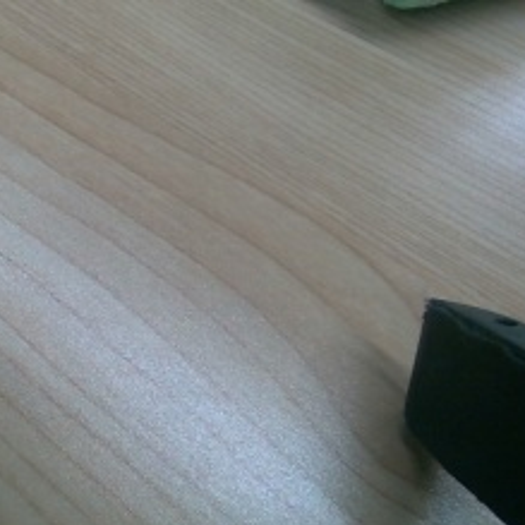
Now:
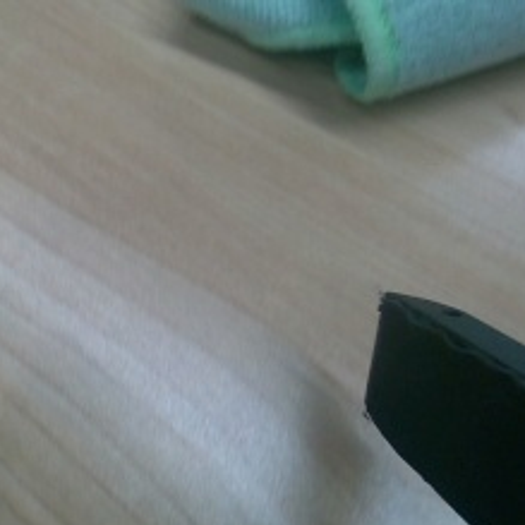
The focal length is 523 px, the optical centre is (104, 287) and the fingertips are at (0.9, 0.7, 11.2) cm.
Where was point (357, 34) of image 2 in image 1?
out of view
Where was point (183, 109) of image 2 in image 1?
[218, 15]
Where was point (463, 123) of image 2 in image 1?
[506, 39]
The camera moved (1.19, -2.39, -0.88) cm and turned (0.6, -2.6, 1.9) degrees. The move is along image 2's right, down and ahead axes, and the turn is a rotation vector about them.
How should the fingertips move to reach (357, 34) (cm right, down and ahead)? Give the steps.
Same point in image 1: out of view, so can't triangulate
Depth ≈ 13.7 cm
Right of the camera = (x - centre x) * depth / focal length = (357 - 104) * 13.7 / 523 = 6.6 cm
Down from the camera = (y - centre y) * depth / focal length = (34 - 287) * 13.7 / 523 = -6.6 cm
From the fingertips = (right, down, depth) - fingertips = (6.6, -6.6, 13.7) - (0.9, 0.7, 11.2) = (5.7, -7.3, 2.5) cm
Between the fingers? no
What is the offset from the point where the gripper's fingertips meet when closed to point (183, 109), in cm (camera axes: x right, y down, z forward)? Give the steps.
Same point in image 1: (218, 15)
Lens distortion: small
Corrected for the turn = (218, 15) rotated by (-0.6, 2.6, -1.9) degrees = (233, 15)
Shift in y = 15 - 109 = -94 px
Pixels from centre = 15 - 287 = -272 px
Depth = (focal length * move down - pixels from centre * move ahead) / shift = (523 * (-2.39) - (-272) * (-0.88)) / (-94) = (-1249.97 - 239.36) / (-94) = -1489.33 / (-94) = 15.8 cm
Right of the camera = (x - centre x) * depth / focal length = (183 - 104) * 15.8 / 523 = 2.4 cm
Down from the camera = (y - centre y) * depth / focal length = (109 - 287) * 15.8 / 523 = -5.4 cm
From the fingertips = (right, down, depth) - fingertips = (2.4, -5.4, 15.8) - (0.9, 0.7, 11.2) = (1.5, -6.1, 4.6) cm
Between the fingers? no
